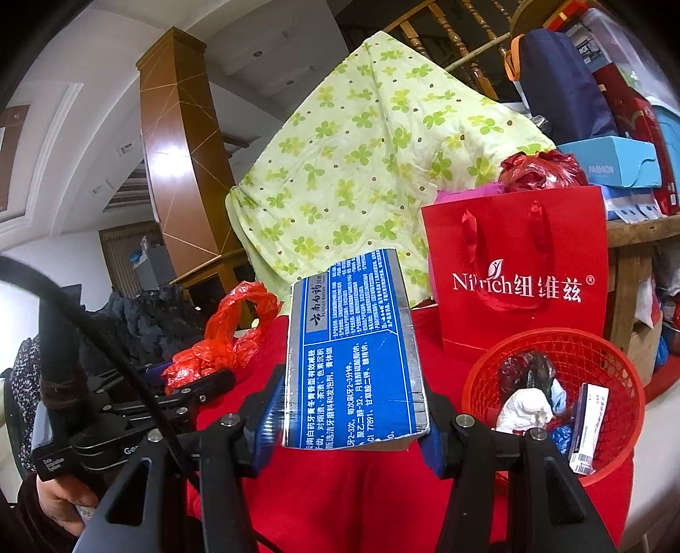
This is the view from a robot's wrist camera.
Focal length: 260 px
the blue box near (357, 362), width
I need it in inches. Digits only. 2.1
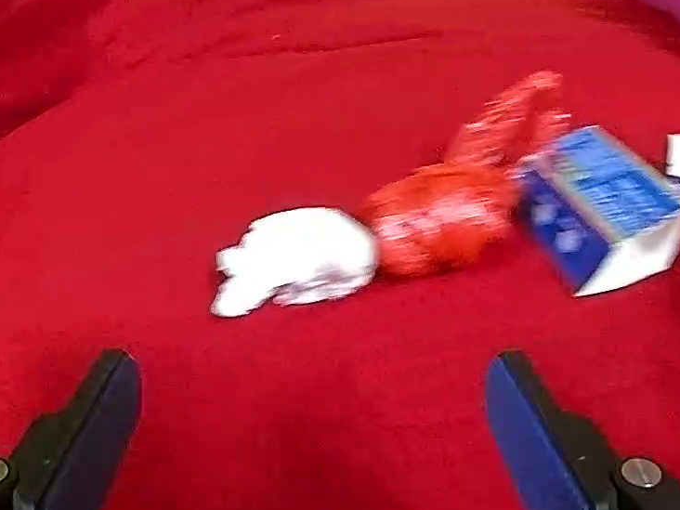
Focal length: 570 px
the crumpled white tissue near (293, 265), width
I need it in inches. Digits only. 1.9
